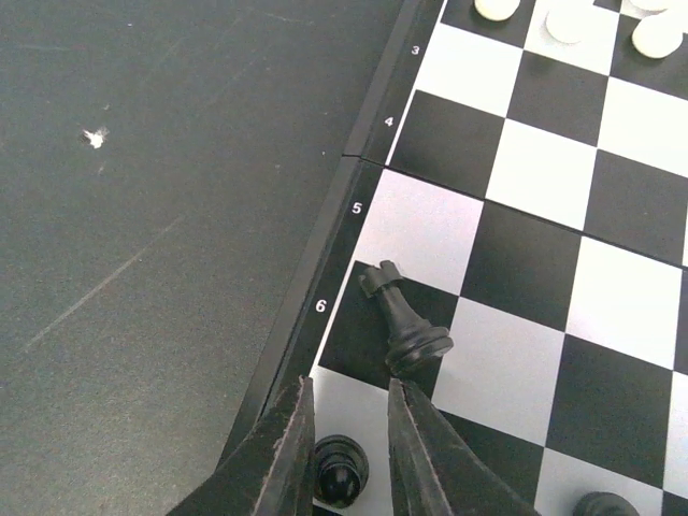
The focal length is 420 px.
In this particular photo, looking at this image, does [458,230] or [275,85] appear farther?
[275,85]

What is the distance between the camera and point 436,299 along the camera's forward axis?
0.392ft

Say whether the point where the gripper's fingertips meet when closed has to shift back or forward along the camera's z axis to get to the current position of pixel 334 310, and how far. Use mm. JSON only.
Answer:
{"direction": "forward", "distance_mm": 21}

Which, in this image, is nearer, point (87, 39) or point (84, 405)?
point (84, 405)

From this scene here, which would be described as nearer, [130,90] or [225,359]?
[225,359]

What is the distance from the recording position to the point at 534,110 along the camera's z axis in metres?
0.141

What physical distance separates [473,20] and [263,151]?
0.090 meters

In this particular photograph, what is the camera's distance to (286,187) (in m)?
0.144

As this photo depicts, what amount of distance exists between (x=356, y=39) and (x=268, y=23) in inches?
1.41

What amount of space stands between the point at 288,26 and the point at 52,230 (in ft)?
0.378

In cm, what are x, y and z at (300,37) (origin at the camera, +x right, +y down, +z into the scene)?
(-1.5, -8.8, 16.5)

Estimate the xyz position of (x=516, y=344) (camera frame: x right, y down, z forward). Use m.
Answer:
(0.049, 0.024, 0.116)

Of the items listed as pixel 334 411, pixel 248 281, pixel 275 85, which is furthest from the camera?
pixel 275 85

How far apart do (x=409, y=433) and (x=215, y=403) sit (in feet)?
0.229

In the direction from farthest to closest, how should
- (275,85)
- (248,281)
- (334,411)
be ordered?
1. (275,85)
2. (248,281)
3. (334,411)

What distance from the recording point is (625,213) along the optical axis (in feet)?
0.430

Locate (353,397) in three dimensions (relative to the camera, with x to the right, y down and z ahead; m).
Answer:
(0.004, 0.036, 0.110)

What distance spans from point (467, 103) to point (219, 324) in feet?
0.354

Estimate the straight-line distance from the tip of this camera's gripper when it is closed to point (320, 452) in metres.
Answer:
0.017

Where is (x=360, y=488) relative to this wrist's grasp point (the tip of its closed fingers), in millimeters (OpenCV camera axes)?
(2, 21, 4)

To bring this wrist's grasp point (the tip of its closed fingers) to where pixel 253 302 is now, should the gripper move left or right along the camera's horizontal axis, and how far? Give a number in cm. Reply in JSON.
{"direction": "left", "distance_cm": 3.0}

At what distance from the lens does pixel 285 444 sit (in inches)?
2.56

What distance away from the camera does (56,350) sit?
12.4cm

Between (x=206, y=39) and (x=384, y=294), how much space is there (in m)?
0.125

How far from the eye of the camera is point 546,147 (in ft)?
0.449

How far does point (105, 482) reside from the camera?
11.4 centimetres

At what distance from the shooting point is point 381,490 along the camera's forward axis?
0.338 ft
